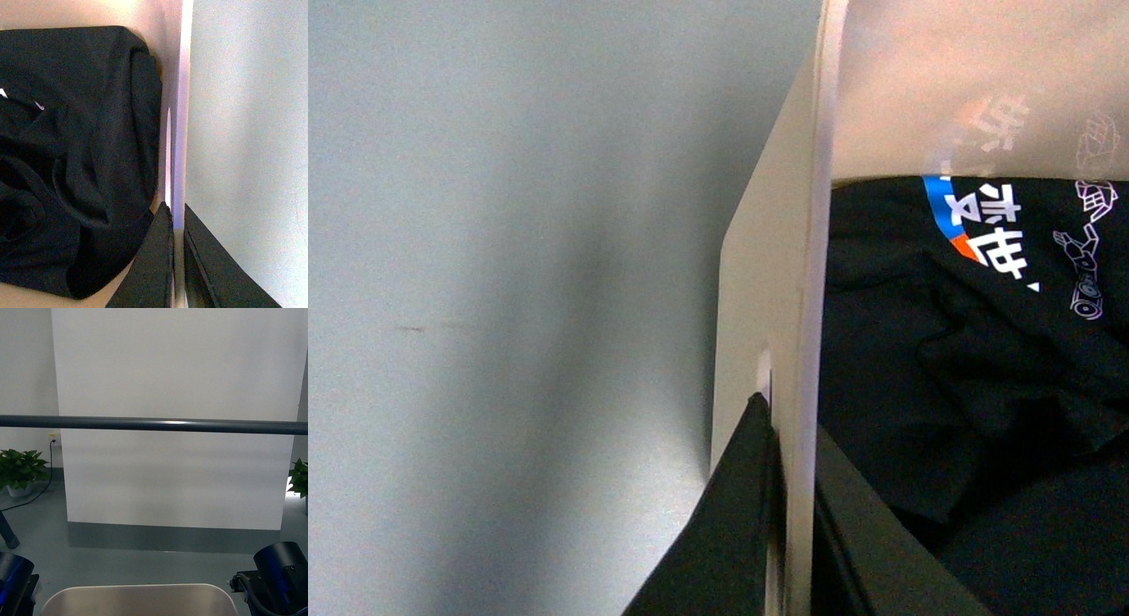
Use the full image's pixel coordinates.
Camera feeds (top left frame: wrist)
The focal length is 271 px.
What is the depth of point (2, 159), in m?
0.26
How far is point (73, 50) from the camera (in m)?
0.22
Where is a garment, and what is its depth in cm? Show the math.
Pixel: (49, 133)
Edge pixels: (44, 29), (44, 290)
Span in the image = 290 - 29 = 261 px
True span ≈ 23.6 cm
Depth = focal length · true span / span in the image = 271 · 23.6 / 261 = 24.5 cm
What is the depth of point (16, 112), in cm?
27.2
